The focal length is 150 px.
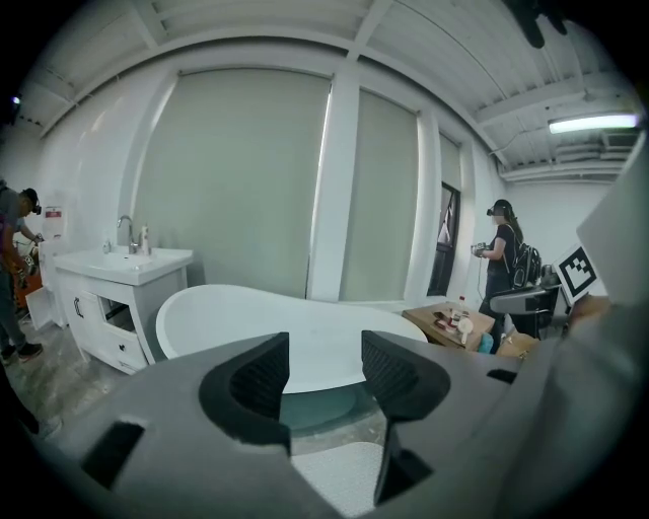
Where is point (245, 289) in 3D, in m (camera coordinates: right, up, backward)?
(-0.499, -0.197, -0.895)

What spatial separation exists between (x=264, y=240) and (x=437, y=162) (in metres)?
1.744

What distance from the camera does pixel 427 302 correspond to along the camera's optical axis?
154.6 centimetres

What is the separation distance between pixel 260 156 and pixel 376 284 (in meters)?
1.455

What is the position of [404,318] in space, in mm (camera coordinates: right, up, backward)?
(540, -414, -937)

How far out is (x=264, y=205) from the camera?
1.022 metres

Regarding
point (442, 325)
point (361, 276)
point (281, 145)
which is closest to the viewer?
point (442, 325)

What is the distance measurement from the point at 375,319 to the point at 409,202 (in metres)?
1.148

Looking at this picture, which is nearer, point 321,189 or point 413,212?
point 321,189

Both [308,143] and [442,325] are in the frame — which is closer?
[442,325]

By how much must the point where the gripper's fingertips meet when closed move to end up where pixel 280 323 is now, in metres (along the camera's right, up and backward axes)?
(-0.292, -0.366, -0.802)

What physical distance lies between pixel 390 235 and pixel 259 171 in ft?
4.024

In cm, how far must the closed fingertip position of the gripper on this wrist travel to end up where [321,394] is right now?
44.0

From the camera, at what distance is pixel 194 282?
958mm

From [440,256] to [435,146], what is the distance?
4.593 feet

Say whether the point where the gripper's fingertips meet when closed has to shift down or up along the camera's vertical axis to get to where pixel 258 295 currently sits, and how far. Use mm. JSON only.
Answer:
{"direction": "down", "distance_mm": 183}

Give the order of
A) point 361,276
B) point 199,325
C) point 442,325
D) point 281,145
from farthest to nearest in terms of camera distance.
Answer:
point 361,276
point 281,145
point 442,325
point 199,325

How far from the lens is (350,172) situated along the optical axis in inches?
39.81

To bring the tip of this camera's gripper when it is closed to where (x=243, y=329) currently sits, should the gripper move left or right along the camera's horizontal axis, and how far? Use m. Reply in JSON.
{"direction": "left", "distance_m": 0.477}

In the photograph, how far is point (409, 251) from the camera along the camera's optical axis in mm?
1433

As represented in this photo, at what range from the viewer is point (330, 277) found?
1.076 metres

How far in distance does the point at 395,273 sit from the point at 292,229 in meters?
1.061

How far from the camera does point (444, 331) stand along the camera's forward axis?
72.2 centimetres

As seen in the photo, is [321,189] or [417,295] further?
[417,295]

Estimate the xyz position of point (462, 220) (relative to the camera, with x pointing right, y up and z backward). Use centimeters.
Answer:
(182.5, 50.3, -158.7)

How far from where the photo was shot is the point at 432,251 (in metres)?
1.265

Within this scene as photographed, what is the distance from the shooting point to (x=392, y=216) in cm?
132.5
